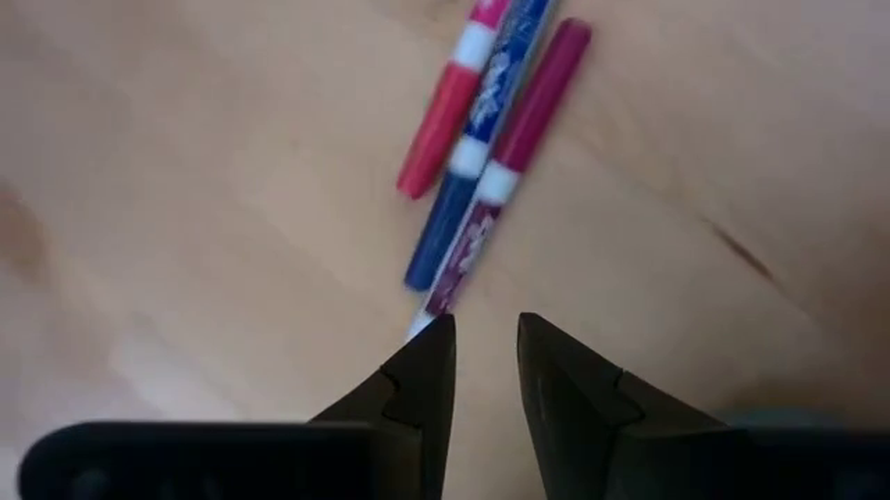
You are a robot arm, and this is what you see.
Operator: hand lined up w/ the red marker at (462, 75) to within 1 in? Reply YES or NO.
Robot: NO
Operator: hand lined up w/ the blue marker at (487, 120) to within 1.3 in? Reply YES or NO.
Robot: NO
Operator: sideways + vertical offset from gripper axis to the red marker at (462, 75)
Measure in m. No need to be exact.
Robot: 0.01 m left; 0.06 m up
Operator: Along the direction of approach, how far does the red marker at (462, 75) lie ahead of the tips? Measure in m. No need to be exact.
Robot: roughly 0.06 m
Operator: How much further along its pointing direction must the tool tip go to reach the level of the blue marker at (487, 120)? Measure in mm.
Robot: roughly 56 mm
